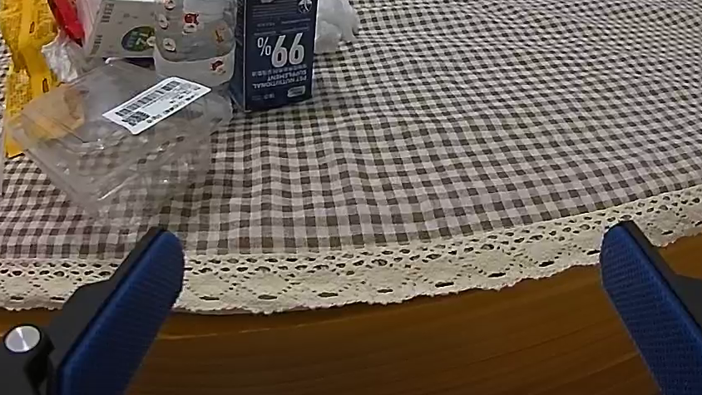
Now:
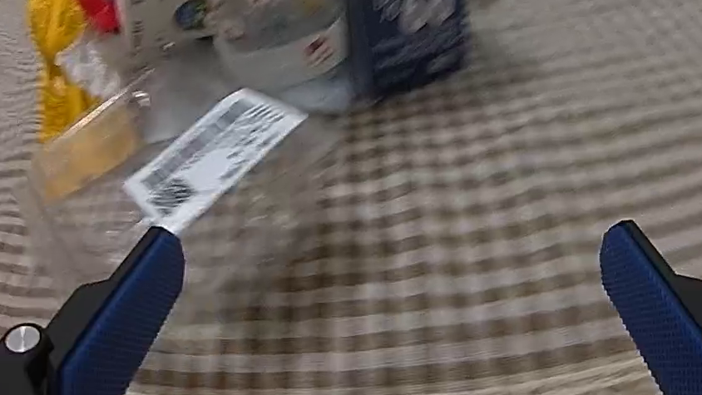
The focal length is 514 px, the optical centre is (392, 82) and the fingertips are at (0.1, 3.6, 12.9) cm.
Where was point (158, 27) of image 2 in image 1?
[111, 42]
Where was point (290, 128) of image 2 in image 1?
[205, 92]
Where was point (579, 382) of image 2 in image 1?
[358, 255]
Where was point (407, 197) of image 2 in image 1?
[263, 158]
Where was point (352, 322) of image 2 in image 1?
[223, 216]
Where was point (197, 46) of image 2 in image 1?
[134, 60]
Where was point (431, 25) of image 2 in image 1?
[289, 64]
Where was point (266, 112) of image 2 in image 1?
[190, 85]
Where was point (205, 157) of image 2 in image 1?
[154, 103]
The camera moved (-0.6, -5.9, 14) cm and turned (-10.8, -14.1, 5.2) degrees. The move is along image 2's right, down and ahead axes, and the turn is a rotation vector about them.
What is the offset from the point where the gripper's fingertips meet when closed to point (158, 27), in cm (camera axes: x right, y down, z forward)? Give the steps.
Same point in image 1: (111, 42)
Lens distortion: too large to triangulate
Depth by eye ≈ 25.4 cm
Right of the camera ≈ -12.5 cm
Down from the camera ≈ -3.0 cm
Offset = (right, down, depth) - fingertips = (-12.5, -3.0, 25.4) - (0.1, 3.6, 12.9) = (-12.6, -6.6, 12.5) cm
Between the fingers? no
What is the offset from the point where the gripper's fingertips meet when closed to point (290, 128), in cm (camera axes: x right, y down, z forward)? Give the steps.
Same point in image 1: (205, 92)
Lens distortion: small
Corrected for the turn = (205, 92) rotated by (10.8, 14.1, -5.2) degrees = (335, 7)
Parallax in y = 7 - 128 = -121 px
Pixels from centre = 7 - 82 = -75 px
Depth = (focal length * move down - pixels from centre * move ahead) / parallax = (514 * (-5.9) - (-75) * 14) / (-121) = (-3032.6 - (-1050)) / (-121) = -1982.6 / (-121) = 16.4 cm
Right of the camera = (x - centre x) * depth / focal length = (290 - 392) * 16.4 / 514 = -3.3 cm
Down from the camera = (y - centre y) * depth / focal length = (128 - 82) * 16.4 / 514 = 1.5 cm
Offset = (right, down, depth) - fingertips = (-3.3, 1.5, 16.4) - (0.1, 3.6, 12.9) = (-3.4, -2.1, 3.5) cm
Between the fingers? no
